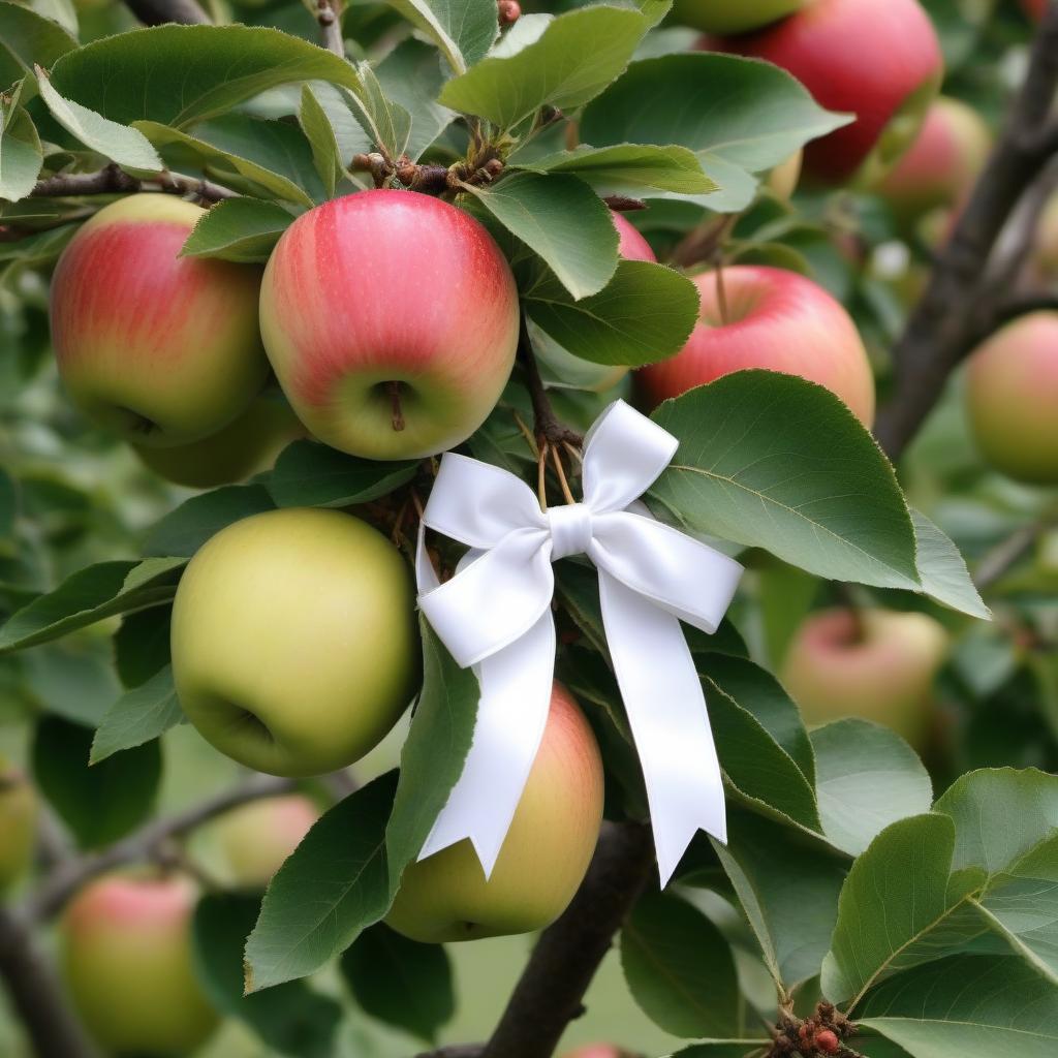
Comparing the green leaf seen at <190, 70> with the white bow by longest dimension, the larger is the white bow.
The depth of the yellow-green apple seen at <390, 322> is 23.5 in.
A gripper closing on the green apple seen at <297, 642> needs an opening of about 2.8 in.
